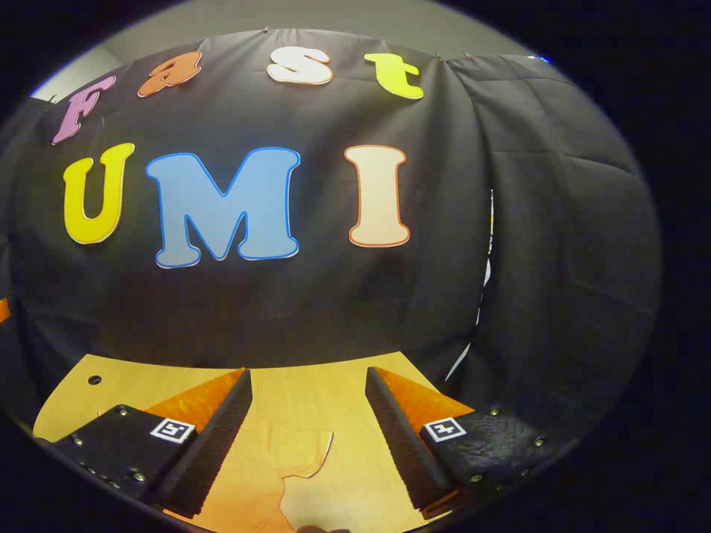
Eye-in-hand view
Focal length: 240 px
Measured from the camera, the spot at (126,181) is 35cm away.
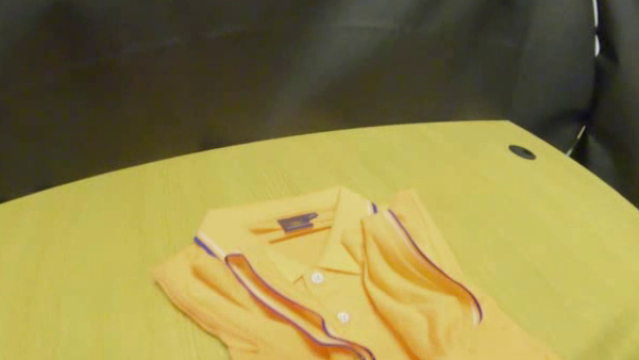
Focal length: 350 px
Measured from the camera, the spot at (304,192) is 40cm away.
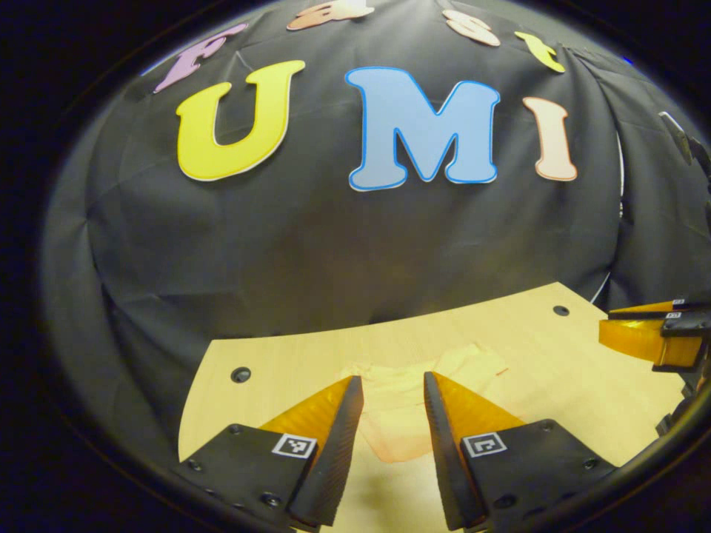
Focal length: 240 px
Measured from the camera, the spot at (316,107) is 39cm away.
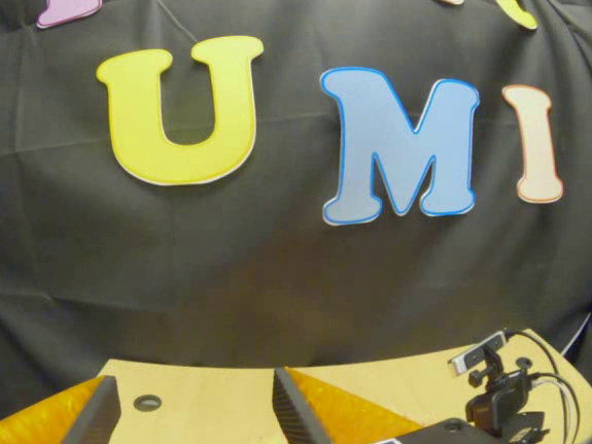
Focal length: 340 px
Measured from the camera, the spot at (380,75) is 60cm away.
